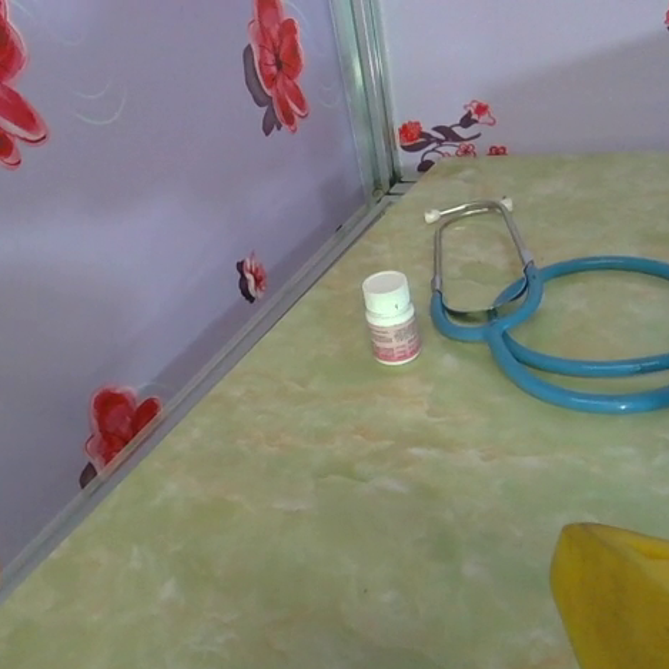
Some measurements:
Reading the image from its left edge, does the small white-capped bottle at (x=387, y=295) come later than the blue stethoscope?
no
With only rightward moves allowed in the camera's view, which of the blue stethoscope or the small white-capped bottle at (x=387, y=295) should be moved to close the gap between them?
the small white-capped bottle
